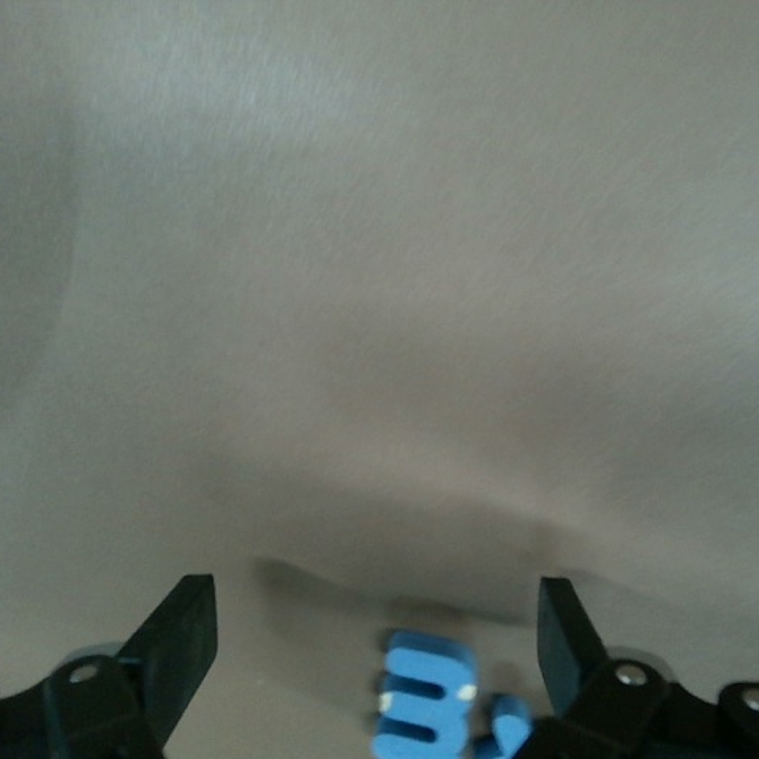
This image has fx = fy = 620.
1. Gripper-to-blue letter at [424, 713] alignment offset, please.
Right: 0.013 m, then down: 0.023 m.
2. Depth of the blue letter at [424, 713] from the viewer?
Roughly 0.159 m.
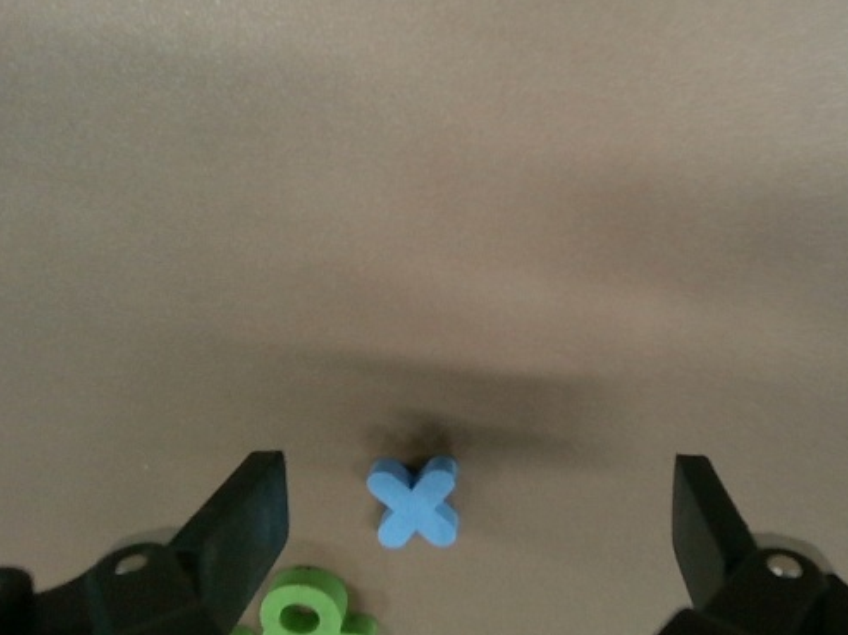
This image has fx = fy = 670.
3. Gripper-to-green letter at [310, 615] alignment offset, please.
Left: 0.053 m, then down: 0.053 m.
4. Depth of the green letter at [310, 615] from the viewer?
Roughly 0.198 m.
